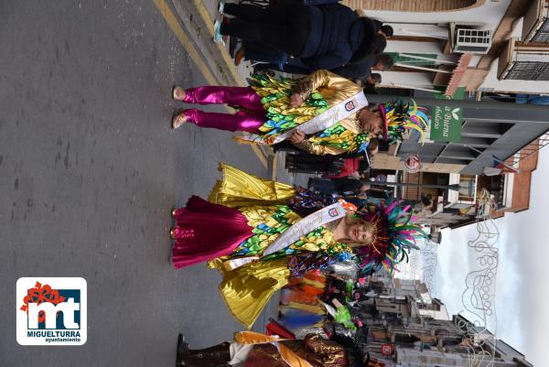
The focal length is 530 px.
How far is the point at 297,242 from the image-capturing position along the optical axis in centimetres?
589

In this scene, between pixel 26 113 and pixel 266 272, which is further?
pixel 266 272

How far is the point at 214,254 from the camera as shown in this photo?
5805 millimetres

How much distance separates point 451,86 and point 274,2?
8.50m

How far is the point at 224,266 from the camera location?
6.25 metres

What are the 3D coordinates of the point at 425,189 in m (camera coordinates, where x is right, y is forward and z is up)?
(10.06, 35.44, -0.43)

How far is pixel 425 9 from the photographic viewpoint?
38.8 feet

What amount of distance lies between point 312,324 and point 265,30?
34.1 ft

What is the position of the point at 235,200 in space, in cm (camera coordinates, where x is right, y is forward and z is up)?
(-46, 630, -21)

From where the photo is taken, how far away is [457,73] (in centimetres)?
1447

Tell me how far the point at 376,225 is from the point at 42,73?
12.8 ft

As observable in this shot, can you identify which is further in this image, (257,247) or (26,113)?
(257,247)

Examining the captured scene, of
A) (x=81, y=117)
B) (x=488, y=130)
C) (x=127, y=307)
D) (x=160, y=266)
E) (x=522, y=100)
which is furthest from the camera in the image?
(x=488, y=130)

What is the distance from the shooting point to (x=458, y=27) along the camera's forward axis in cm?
1270

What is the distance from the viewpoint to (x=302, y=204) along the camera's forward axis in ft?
19.8

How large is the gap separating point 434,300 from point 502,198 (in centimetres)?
1655

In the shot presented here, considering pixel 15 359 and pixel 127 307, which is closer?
pixel 15 359

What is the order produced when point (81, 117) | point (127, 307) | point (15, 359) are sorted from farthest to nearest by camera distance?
1. point (127, 307)
2. point (81, 117)
3. point (15, 359)

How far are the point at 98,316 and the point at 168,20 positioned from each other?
11.4ft

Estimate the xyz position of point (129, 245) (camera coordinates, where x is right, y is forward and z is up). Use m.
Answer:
(-1.32, 4.86, -0.57)

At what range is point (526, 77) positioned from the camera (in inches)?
576

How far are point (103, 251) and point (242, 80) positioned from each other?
6.56 metres

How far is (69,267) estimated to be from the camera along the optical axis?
371 centimetres
